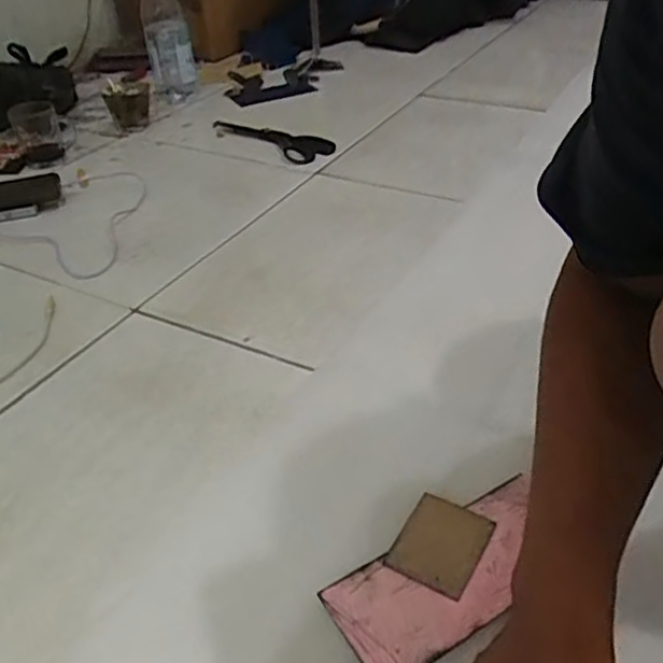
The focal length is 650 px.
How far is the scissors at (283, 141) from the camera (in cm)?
110.0
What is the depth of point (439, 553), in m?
0.461
